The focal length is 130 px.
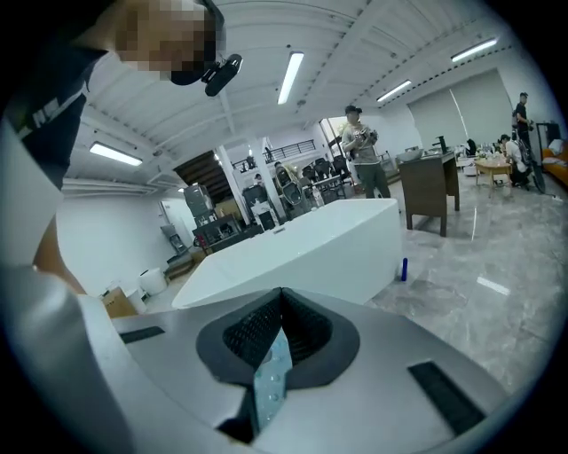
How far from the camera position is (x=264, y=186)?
11.045 feet

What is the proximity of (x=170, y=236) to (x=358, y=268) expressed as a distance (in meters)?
4.960

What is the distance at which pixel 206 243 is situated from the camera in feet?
10.417

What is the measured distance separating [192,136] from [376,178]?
3832mm

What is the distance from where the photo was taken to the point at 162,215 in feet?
12.053

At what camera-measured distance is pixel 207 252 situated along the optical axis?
3.127 meters

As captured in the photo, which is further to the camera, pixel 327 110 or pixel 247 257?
pixel 327 110

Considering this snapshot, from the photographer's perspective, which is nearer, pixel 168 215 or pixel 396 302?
pixel 396 302

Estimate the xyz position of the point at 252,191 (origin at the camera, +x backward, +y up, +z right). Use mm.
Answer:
(-3503, 848, -842)

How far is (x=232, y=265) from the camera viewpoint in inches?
30.03

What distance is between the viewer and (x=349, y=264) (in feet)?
2.134

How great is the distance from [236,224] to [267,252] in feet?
8.746

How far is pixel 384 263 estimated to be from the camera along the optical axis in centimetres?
73.2

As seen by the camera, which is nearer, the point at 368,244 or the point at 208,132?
the point at 368,244

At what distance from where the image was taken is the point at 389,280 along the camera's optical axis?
0.775 metres

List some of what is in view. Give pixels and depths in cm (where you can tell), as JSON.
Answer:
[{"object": "person", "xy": [358, 151], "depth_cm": 167.7}, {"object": "small blue bottle", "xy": [404, 269], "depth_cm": 71.2}, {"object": "dark cabinet", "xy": [428, 190]}]

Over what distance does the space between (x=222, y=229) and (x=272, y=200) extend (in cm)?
148.4

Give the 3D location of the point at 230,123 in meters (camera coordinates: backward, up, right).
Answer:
(-2.415, 2.185, -1.168)
